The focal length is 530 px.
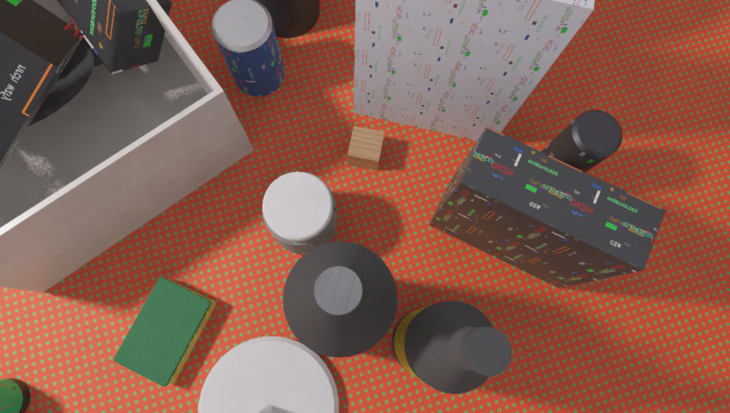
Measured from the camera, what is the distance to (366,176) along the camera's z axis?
0.672 m

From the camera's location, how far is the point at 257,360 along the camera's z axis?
600 mm

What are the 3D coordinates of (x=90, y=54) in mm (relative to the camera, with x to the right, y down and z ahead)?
(-320, -177, 620)

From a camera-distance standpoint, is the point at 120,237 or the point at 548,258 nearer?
the point at 548,258

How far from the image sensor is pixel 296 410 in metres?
0.589

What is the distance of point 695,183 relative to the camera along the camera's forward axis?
68.2 cm

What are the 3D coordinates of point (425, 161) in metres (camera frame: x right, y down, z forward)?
(0.078, -0.058, 0.679)

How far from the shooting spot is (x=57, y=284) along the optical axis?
631mm

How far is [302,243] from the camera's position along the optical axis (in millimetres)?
572

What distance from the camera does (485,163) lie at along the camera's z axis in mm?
477

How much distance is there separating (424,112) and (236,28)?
0.771ft

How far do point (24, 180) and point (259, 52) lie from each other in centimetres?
34.0

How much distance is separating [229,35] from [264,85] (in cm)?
9.5

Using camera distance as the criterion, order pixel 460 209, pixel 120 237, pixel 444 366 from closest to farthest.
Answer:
pixel 444 366, pixel 460 209, pixel 120 237

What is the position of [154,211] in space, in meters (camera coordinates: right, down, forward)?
(-0.253, 0.006, 0.638)

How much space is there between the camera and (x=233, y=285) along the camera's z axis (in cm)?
63.6

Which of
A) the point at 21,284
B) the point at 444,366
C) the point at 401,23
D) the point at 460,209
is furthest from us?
the point at 21,284

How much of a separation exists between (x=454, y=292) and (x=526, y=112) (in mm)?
256

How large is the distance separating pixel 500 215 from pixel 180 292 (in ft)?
1.196

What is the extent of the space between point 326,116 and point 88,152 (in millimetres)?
302

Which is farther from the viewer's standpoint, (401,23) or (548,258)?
(548,258)

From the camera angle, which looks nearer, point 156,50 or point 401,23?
point 401,23

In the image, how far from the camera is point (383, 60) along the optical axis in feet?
1.785
